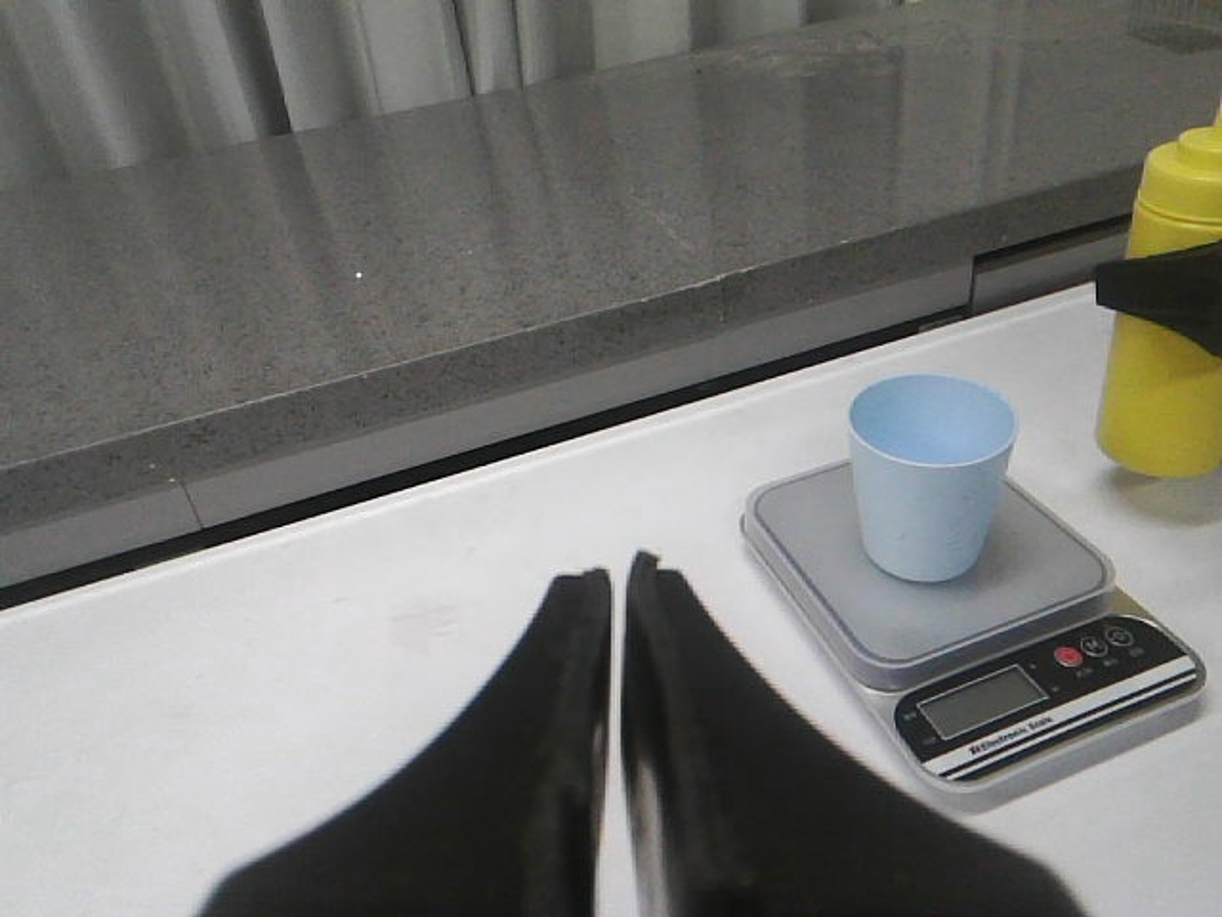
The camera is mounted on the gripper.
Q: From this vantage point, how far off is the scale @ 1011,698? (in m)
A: The distance from the camera to the scale @ 1011,698 is 0.422 m.
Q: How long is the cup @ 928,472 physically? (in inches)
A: At its longest, the cup @ 928,472 measures roughly 4.0 in.
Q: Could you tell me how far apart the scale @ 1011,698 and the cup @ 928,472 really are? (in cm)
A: The scale @ 1011,698 and the cup @ 928,472 sit about 10.9 cm from each other.
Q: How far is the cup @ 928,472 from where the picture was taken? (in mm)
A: The cup @ 928,472 sits 411 mm from the camera.
